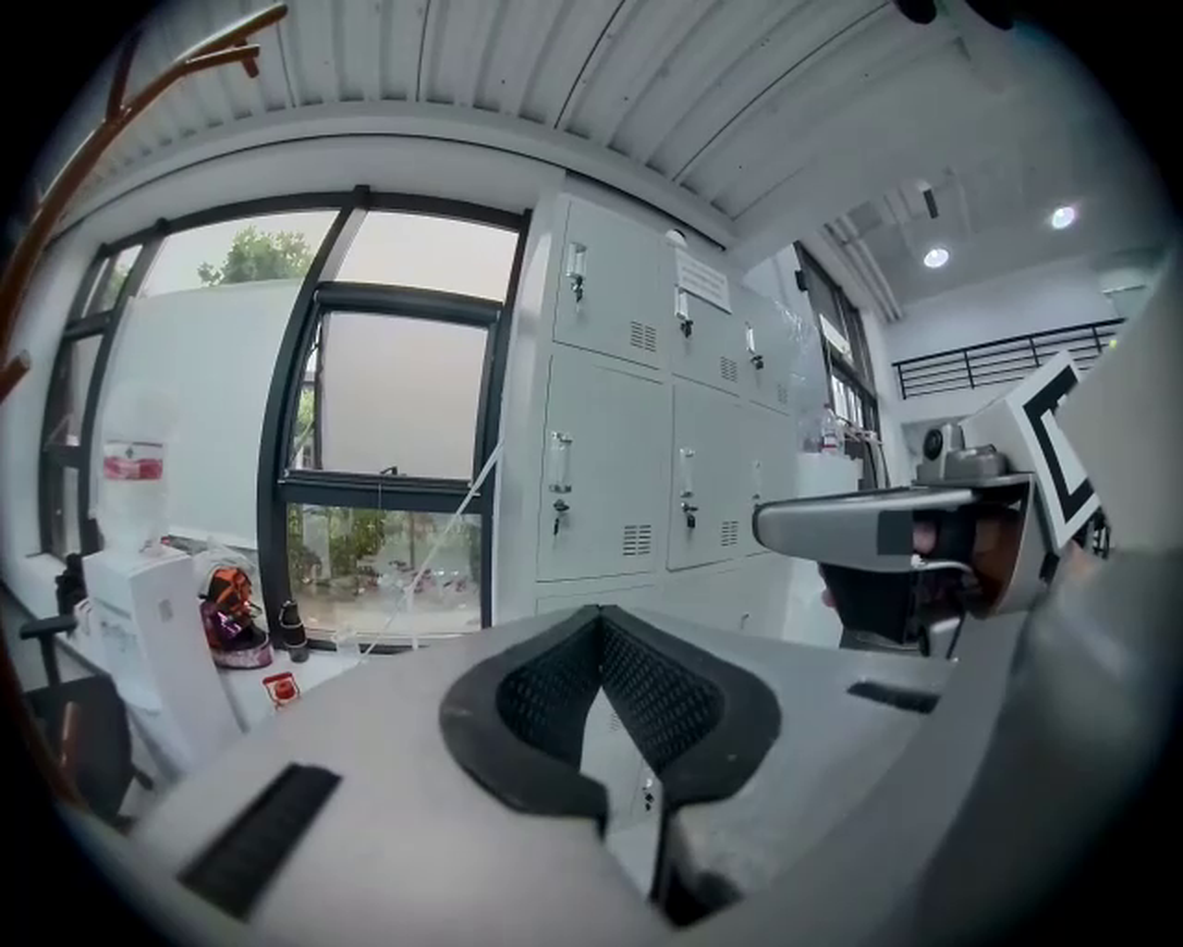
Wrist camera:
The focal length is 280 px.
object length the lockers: 17.2 in
